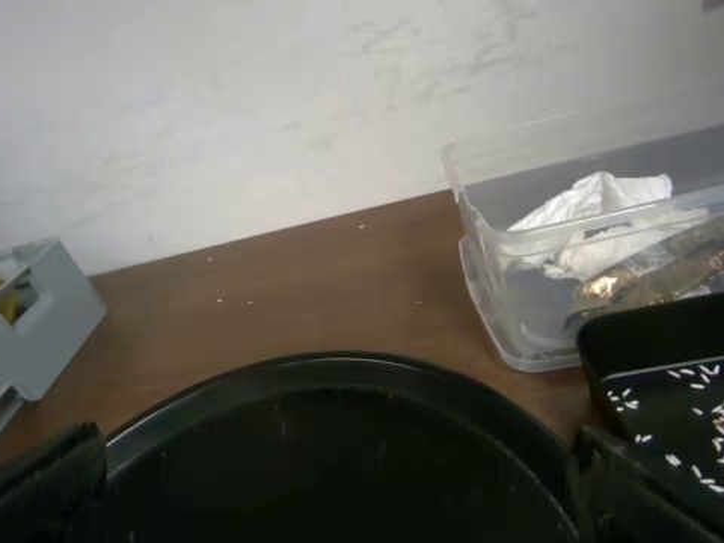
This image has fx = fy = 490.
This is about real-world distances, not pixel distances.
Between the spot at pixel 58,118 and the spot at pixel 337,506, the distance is 56.0 cm.
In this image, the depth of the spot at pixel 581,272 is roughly 28.4 cm.
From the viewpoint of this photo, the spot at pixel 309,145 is 58.5 cm away.
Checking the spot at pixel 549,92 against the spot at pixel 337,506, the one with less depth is the spot at pixel 337,506.
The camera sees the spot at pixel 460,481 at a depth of 27.0 cm.
